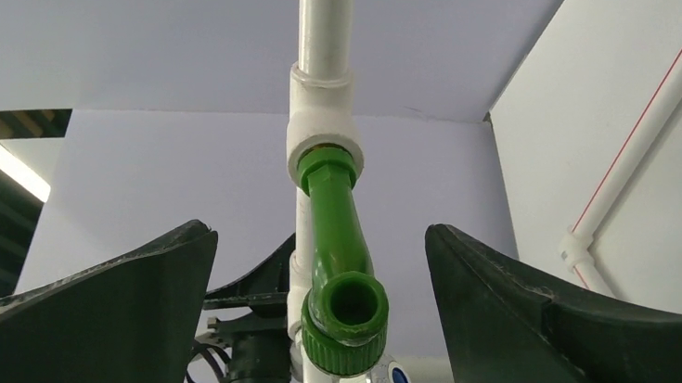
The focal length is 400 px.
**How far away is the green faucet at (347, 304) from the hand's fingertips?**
around 3.3 centimeters

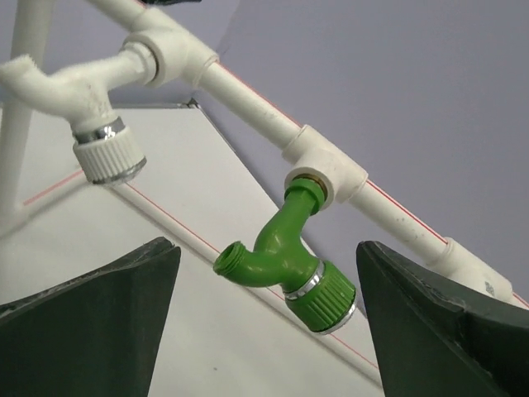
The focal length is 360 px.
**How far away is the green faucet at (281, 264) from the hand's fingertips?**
around 5.0 centimeters

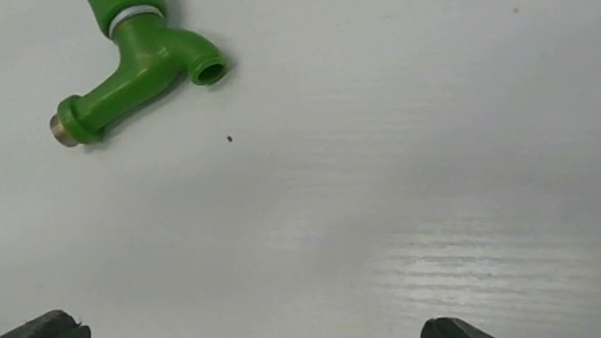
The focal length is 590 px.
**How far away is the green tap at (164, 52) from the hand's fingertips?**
around 19.3 centimeters

